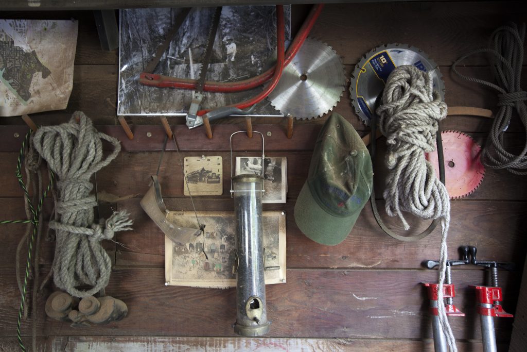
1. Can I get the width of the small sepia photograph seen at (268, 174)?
around 13.3cm
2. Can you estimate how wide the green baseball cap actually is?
around 15.3cm
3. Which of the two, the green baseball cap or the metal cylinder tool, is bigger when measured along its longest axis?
the metal cylinder tool
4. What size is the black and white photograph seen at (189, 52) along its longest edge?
around 47.1cm
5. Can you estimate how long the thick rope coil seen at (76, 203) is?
around 43.8cm
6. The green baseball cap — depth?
around 110.9cm
